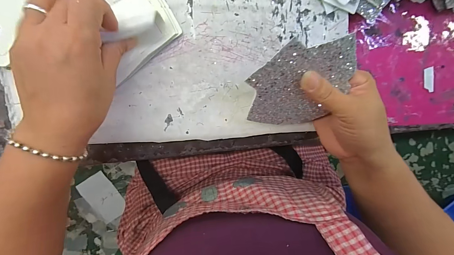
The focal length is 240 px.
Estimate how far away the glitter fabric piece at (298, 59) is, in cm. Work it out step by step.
Edge pixels: (246, 79), (350, 79)
Physical size ≈ 10.5 cm
Size in pixels = 350 - 246 = 104 px
Distance from the camera = focal length × physical size / size in pixels = 240 × 10.5 / 104 = 24.2 cm
